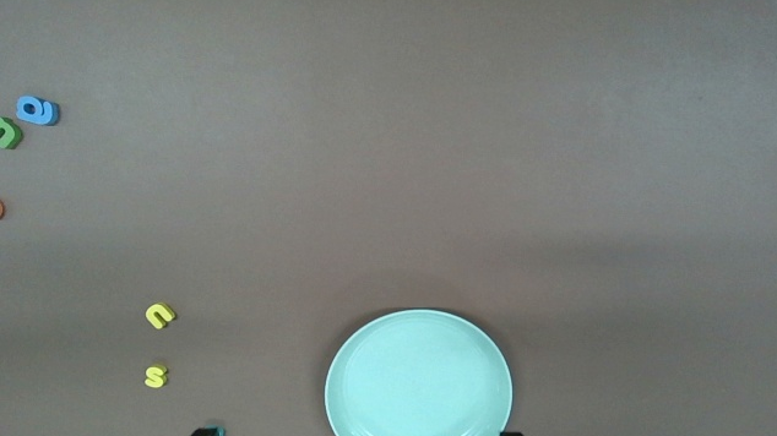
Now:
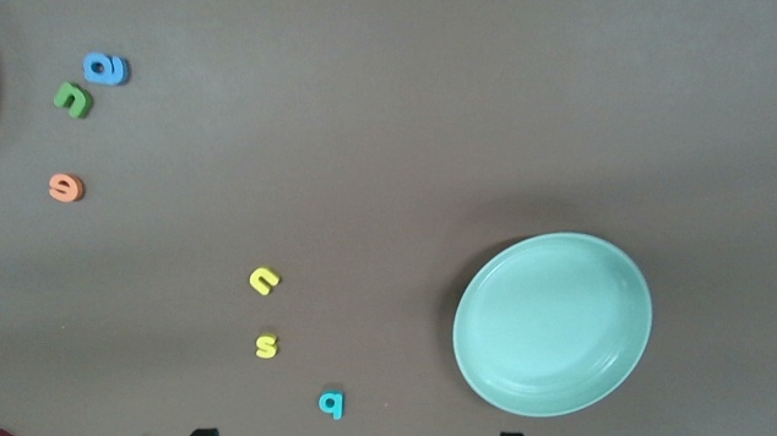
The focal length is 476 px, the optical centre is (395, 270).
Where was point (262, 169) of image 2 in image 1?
[169, 216]
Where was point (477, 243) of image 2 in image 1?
[358, 308]
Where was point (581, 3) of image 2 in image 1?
[466, 111]
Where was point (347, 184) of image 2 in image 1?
[244, 239]
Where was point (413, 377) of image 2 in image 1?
[291, 424]
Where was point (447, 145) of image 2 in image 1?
[338, 217]
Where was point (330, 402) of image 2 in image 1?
out of view
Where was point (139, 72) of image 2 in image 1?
[67, 117]
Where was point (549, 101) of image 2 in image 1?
[432, 190]
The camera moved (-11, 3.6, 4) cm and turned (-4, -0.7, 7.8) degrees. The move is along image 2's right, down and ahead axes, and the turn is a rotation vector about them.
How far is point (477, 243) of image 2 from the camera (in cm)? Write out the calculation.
Same point in image 1: (358, 308)
Lens distortion: small
Corrected for the turn = (358, 308) rotated by (4, 0.7, -7.8) degrees = (367, 279)
Shift in x = 367 − 477 = -110 px
Pixels from centre = 367 − 395 = -28 px
Depth = (focal length × move right − pixels from centre × move ahead) ÷ shift = (476 × (-11) − (-28) × 4) ÷ (-110) = (-5236 − (-112)) ÷ (-110) = -5124 ÷ (-110) = 46.6 cm
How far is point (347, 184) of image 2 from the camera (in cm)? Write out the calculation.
Same point in image 1: (244, 239)
Lens distortion: small
Corrected for the turn = (244, 239) rotated by (4, 0.7, -7.8) degrees = (244, 226)
Shift in x = 244 − 347 = -103 px
Pixels from centre = 244 − 395 = -151 px
Depth = (focal length × move right − pixels from centre × move ahead) ÷ shift = (476 × (-11) − (-151) × 4) ÷ (-103) = (-5236 − (-604)) ÷ (-103) = -4632 ÷ (-103) = 45.0 cm
